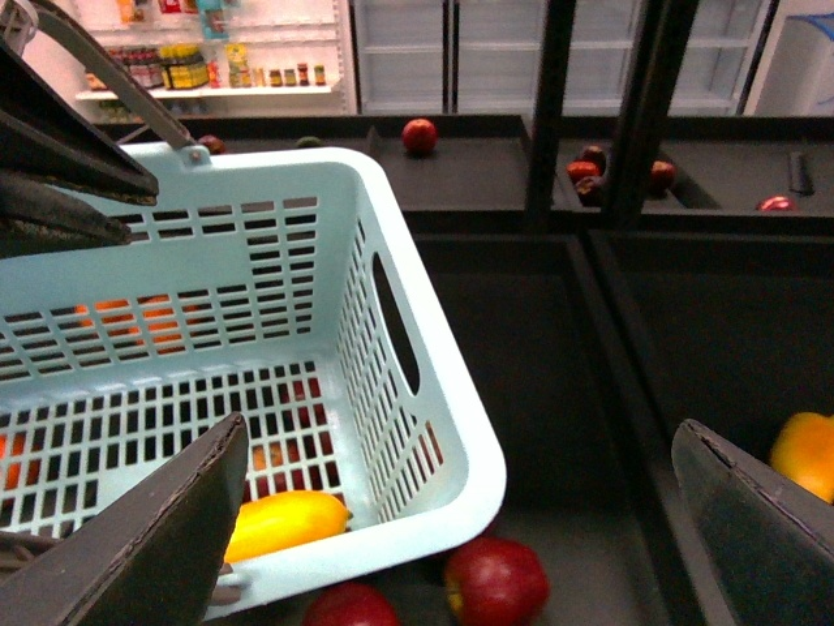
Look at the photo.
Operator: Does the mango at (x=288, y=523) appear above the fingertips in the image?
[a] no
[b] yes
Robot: a
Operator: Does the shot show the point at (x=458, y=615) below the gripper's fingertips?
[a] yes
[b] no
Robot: a
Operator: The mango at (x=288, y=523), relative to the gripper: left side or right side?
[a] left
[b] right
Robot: a
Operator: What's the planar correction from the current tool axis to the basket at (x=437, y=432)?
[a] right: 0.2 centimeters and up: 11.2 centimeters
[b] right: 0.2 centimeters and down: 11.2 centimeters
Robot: b
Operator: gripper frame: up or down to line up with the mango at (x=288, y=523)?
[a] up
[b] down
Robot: b
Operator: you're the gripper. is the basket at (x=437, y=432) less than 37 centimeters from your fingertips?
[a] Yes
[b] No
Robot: a
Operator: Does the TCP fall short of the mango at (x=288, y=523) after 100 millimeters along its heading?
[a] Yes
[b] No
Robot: a
